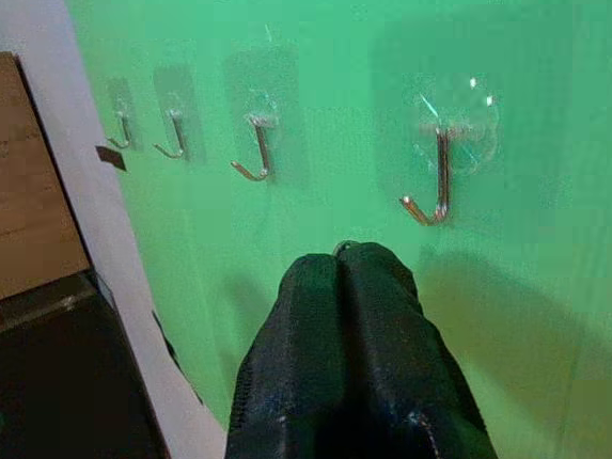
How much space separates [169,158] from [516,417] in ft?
0.763

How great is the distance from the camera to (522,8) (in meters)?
0.084

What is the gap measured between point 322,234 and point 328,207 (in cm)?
1.4

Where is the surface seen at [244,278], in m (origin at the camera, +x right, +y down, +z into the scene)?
(-0.035, 0.027, 0.244)

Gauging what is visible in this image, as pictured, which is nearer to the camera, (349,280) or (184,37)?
(349,280)

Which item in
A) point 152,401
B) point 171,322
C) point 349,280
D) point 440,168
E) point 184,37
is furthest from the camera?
point 152,401

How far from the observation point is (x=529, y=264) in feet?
0.335

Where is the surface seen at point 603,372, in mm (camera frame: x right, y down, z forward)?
(66, 32, 98)

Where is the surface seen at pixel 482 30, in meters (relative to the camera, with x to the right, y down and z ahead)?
(0.038, -0.043, 0.092)

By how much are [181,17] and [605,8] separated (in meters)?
0.172

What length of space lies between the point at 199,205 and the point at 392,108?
0.169 m

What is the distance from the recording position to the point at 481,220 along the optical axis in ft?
0.354

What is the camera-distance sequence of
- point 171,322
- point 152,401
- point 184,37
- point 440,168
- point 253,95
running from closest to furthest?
point 440,168, point 253,95, point 184,37, point 171,322, point 152,401

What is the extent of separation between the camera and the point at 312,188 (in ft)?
0.526

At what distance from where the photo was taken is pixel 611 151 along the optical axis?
81 millimetres

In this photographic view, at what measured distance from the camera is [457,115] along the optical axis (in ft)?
0.339

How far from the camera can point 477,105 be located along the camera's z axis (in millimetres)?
99

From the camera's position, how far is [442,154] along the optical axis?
0.356 feet

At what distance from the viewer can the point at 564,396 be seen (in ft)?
0.353

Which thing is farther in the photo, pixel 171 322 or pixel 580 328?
pixel 171 322

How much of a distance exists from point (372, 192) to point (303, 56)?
0.050 meters

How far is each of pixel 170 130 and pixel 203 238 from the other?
0.227 feet

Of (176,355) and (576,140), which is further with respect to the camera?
(176,355)
